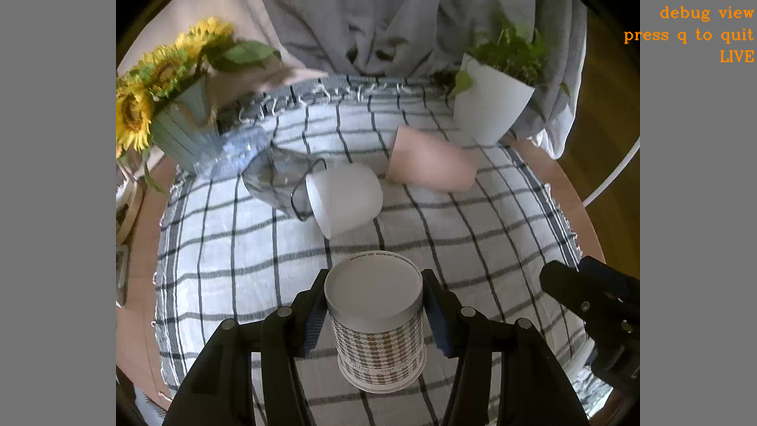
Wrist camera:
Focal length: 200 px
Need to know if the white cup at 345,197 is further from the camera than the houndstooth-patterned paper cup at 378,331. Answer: yes
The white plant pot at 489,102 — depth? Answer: Measured from the camera, the white plant pot at 489,102 is 9.7 inches away.
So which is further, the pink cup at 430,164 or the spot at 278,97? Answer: Of the pink cup at 430,164 and the spot at 278,97, the one with the larger depth is the spot at 278,97.
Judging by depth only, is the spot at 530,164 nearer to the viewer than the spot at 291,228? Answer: no
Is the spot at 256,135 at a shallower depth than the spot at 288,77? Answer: yes
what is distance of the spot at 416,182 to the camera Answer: Looking through the camera, the spot at 416,182 is about 9.4 inches away.
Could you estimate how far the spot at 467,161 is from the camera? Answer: The spot at 467,161 sits 8.7 inches from the camera.
